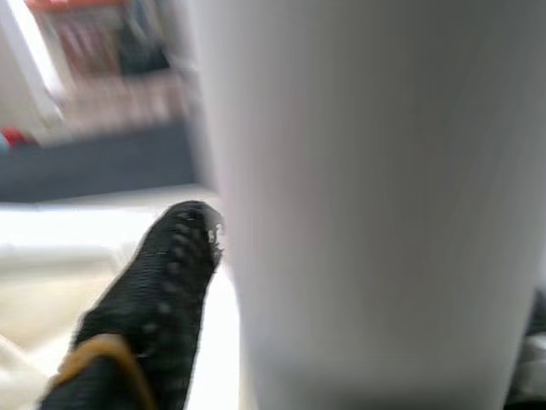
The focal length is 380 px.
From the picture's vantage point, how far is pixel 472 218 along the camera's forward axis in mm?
53

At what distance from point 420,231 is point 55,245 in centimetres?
24.5

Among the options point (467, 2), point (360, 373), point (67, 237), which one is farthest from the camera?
point (67, 237)

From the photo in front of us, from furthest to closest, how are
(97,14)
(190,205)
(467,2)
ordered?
(97,14) → (190,205) → (467,2)

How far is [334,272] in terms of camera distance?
5.8 cm

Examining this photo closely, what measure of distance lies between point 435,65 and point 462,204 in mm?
20

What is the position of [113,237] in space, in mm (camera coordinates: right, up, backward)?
(-101, -21, -234)

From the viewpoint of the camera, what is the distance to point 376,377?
6.6 centimetres

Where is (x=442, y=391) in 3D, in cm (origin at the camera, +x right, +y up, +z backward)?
(3.1, -3.4, -6.8)

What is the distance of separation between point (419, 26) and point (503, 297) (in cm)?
4.6

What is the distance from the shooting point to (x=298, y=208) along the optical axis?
0.06m

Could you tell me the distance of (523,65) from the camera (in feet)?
0.15

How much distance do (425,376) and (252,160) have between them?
48 millimetres

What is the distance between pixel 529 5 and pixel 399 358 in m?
0.05

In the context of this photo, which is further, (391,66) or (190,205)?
(190,205)

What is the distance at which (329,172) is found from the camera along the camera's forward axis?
51 mm

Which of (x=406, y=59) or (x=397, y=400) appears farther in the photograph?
(x=397, y=400)

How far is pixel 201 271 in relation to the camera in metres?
0.08

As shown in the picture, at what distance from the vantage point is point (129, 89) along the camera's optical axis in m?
0.83

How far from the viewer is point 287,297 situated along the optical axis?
0.06 meters

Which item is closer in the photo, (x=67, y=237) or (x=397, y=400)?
(x=397, y=400)

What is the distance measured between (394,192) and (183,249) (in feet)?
0.14

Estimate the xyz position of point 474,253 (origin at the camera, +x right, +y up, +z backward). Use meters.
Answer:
(0.030, -0.007, -0.056)
